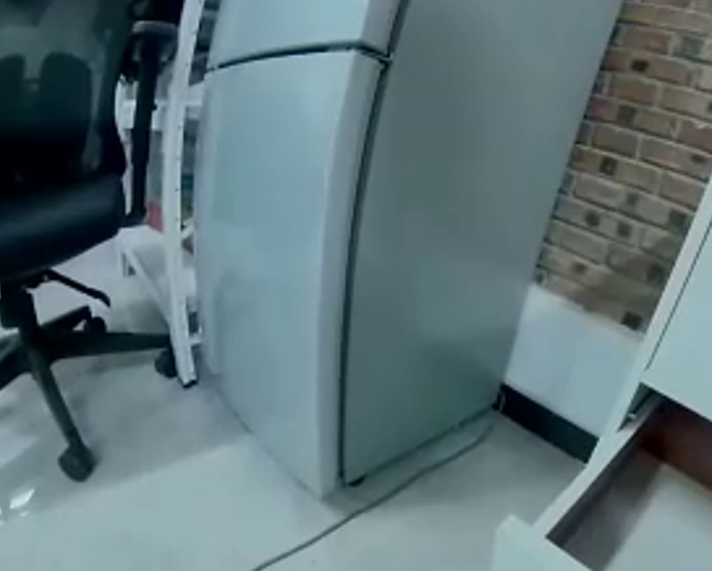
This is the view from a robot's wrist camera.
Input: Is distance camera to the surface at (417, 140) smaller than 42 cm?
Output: No.
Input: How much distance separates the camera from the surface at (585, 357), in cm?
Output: 75.3
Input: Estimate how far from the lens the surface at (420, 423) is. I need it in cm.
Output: 78.2
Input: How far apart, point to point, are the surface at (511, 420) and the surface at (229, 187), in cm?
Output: 78.3
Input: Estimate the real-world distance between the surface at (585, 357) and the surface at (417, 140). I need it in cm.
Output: 57.4
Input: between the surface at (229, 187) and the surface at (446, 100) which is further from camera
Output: surface at (229, 187)
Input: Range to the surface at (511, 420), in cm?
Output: 88.8
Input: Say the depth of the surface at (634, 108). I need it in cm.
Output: 68.4
